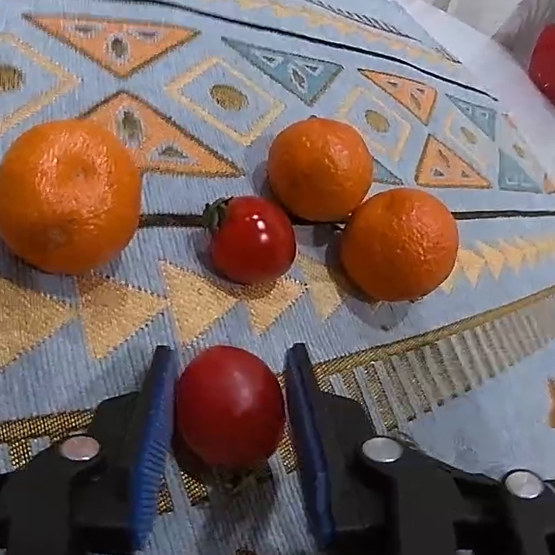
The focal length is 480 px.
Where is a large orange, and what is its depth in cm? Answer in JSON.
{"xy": [67, 195], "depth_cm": 11.3}
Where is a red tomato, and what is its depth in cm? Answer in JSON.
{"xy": [229, 405], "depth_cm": 10.9}
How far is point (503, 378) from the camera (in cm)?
19.2
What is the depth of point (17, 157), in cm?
11.2
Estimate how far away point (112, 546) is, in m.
0.065
